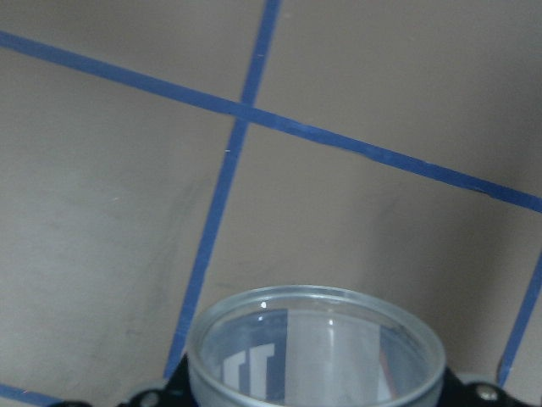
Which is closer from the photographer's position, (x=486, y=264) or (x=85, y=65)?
(x=85, y=65)

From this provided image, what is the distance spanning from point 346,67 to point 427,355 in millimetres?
193

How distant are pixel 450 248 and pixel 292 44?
0.591ft

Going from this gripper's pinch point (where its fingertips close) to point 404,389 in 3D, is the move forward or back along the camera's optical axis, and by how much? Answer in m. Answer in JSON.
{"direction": "back", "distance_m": 0.027}

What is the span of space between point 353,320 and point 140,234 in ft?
0.497

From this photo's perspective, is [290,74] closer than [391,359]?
No

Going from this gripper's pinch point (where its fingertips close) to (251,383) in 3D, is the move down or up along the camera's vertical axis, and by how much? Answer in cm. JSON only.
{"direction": "down", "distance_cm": 3.4}

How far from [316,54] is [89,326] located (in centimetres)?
24.4

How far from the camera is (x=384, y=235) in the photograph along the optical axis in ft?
0.912

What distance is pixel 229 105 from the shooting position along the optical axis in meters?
0.262

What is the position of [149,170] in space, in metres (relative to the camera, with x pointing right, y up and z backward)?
(-0.083, 0.023, -0.265)

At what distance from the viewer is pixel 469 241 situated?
0.923ft

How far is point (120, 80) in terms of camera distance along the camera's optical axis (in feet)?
0.842

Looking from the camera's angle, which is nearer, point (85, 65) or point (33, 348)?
point (85, 65)

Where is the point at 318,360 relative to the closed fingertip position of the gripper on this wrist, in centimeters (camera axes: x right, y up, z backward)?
(1.3, -2.5, -4.9)

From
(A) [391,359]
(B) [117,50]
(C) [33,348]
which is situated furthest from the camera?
(C) [33,348]

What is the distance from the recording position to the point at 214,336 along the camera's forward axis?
0.206 metres

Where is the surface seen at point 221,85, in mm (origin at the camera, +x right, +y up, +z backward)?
(-33, 79, -260)

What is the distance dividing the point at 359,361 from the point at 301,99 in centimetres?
16.5

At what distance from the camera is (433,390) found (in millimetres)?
112

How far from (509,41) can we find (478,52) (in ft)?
0.073

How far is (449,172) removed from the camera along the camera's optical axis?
0.900 feet

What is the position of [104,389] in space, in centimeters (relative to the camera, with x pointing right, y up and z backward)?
(-12.1, -13.3, -28.3)

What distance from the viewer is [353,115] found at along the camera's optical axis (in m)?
0.266

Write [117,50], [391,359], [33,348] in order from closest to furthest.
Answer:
1. [391,359]
2. [117,50]
3. [33,348]

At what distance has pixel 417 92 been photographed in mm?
266

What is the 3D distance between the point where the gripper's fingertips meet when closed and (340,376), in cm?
5.7
